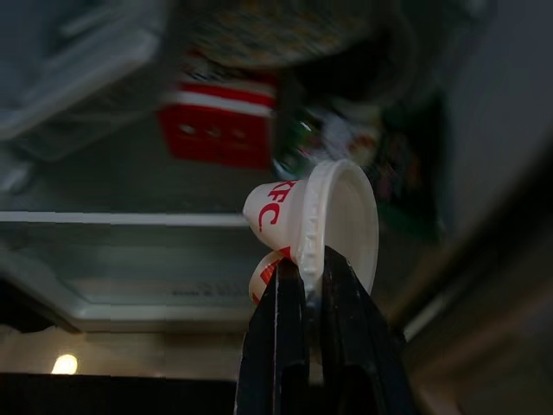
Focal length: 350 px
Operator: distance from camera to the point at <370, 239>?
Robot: 13.9 cm.
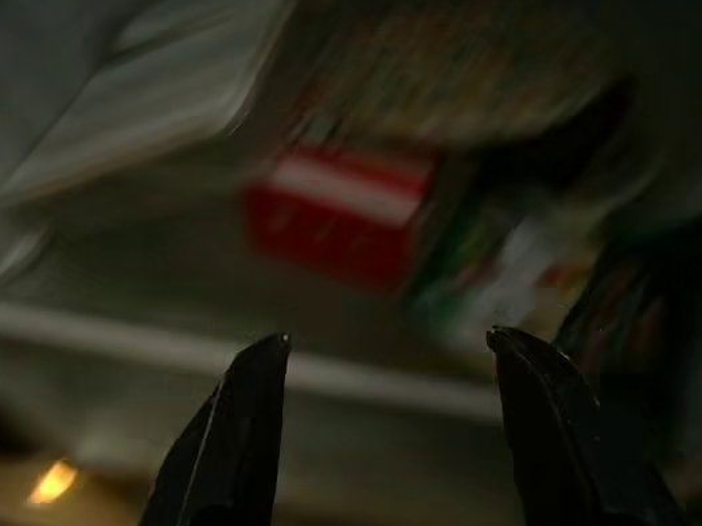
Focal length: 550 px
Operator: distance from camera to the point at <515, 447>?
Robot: 9.5 cm.
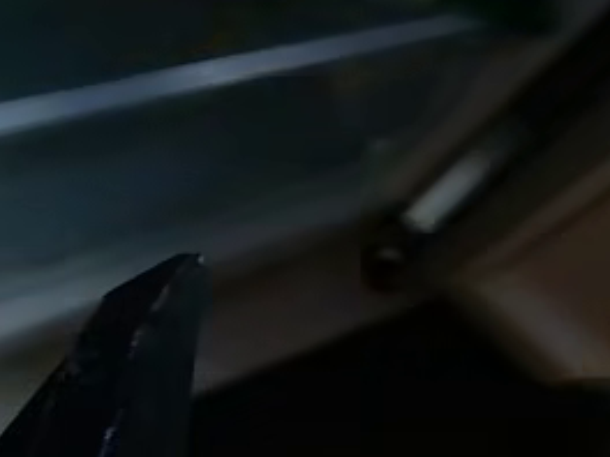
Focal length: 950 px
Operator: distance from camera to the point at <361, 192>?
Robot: 88.0 cm.
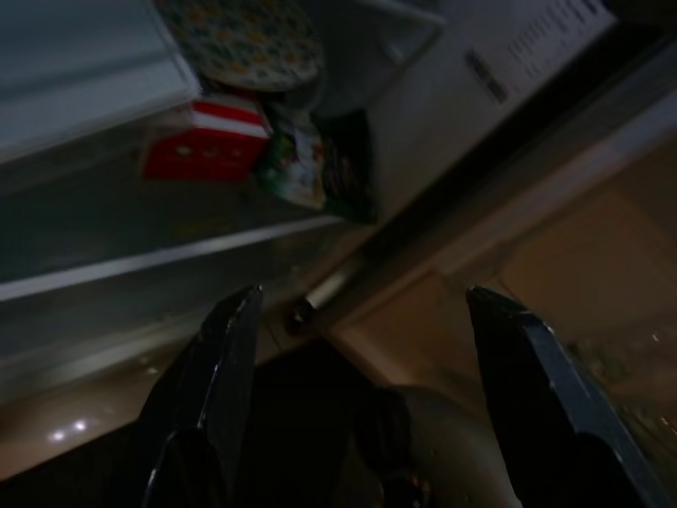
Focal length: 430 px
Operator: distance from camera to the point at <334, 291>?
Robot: 88.1 cm.
